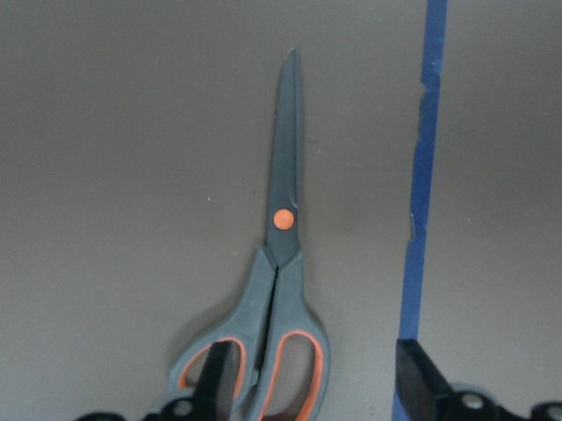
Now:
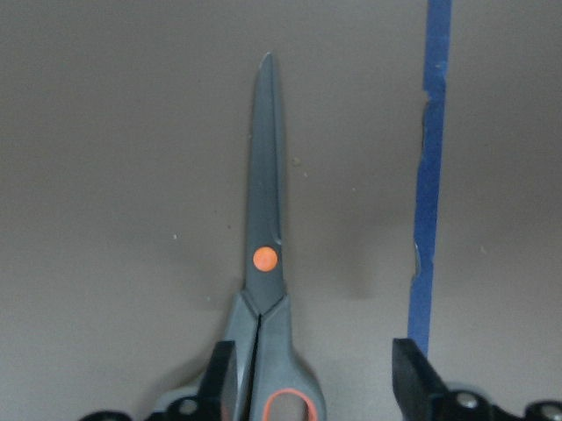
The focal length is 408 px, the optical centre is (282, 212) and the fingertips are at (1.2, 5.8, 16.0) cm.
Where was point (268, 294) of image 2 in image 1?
[285, 249]
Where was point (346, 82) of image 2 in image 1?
[356, 74]
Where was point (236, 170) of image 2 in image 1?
[262, 145]
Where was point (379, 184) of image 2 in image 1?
[382, 161]
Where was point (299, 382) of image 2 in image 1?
[308, 326]
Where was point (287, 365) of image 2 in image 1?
[299, 310]
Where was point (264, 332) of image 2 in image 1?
[280, 281]
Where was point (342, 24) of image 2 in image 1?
[354, 26]
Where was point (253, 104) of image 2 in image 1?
[278, 90]
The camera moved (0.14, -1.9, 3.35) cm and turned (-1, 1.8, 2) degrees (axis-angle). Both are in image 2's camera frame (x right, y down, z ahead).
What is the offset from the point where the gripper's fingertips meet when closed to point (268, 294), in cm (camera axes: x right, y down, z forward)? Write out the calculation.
Same point in image 1: (285, 249)
Lens distortion: small
Without the rotation = (285, 249) rotated by (1, -1.8, -2) degrees = (273, 242)
Disparity in y = 242 - 294 = -52 px
Pixels from centre = 242 - 212 = 30 px
Depth = (focal length · move down - pixels from centre · move ahead) / disparity = (408 · (-1.9) - 30 · 3.35) / (-52) = (-775.2 - 100.5) / (-52) = -875.7 / (-52) = 16.8 cm
Right of the camera = (x - centre x) · depth / focal length = (268 - 282) · 16.8 / 408 = -0.6 cm
Down from the camera = (y - centre y) · depth / focal length = (294 - 212) · 16.8 / 408 = 3.4 cm
From the fingertips = (right, down, depth) - fingertips = (-0.6, 3.4, 16.8) - (1.2, 5.8, 16.0) = (-1.8, -2.4, 0.8) cm
Between the fingers? no
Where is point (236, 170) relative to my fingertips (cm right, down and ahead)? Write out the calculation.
Same point in image 1: (262, 145)
Lens distortion: small
Without the rotation = (262, 145) rotated by (1, -1.8, -2) degrees = (247, 138)
Disparity in y = 138 - 170 = -32 px
Pixels from centre = 138 - 212 = -74 px
Depth = (focal length · move down - pixels from centre · move ahead) / disparity = (408 · (-1.9) - (-74) · 3.35) / (-32) = (-775.2 - (-247.9)) / (-32) = -527.3 / (-32) = 16.5 cm
Right of the camera = (x - centre x) · depth / focal length = (236 - 282) · 16.5 / 408 = -1.9 cm
Down from the camera = (y - centre y) · depth / focal length = (170 - 212) · 16.5 / 408 = -1.7 cm
From the fingertips = (right, down, depth) - fingertips = (-1.9, -1.7, 16.5) - (1.2, 5.8, 16.0) = (-3.1, -7.5, 0.5) cm
Between the fingers? no
